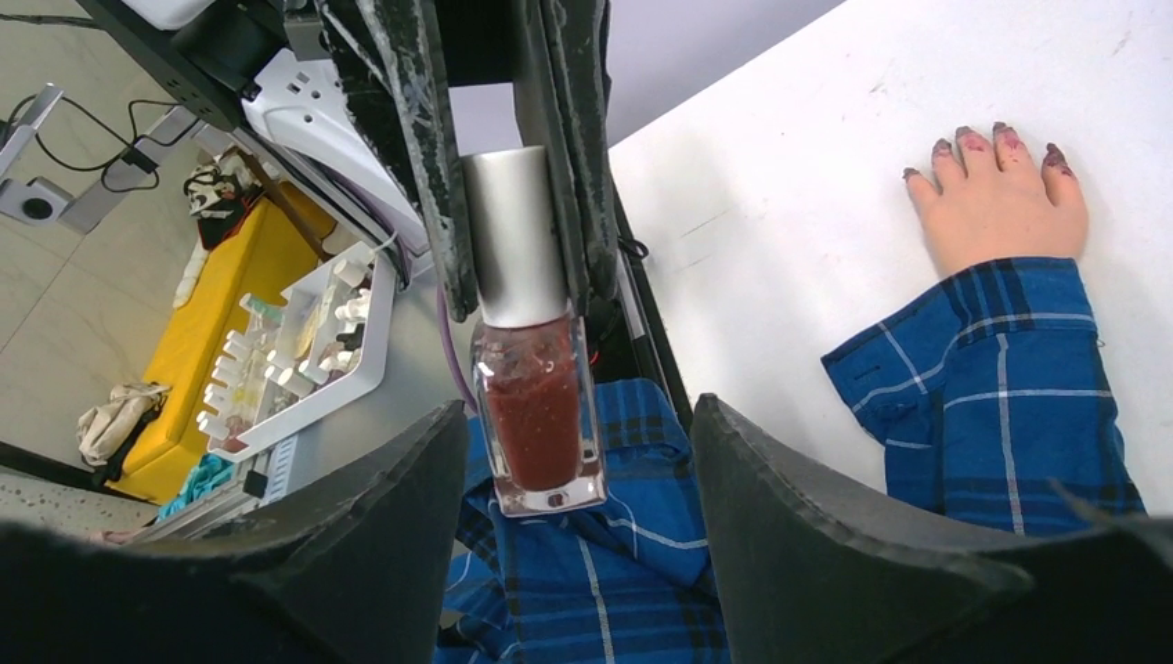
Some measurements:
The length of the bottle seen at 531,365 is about 7 cm.
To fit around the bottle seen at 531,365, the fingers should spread 2 cm.
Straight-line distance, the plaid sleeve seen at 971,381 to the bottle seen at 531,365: 29 cm.
